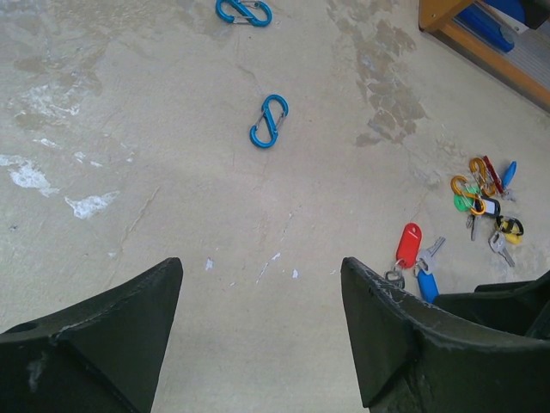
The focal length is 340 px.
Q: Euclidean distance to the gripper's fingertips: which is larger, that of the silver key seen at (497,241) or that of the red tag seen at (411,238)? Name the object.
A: the silver key
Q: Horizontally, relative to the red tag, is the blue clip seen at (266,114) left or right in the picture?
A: left
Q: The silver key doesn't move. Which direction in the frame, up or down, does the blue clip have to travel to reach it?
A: down
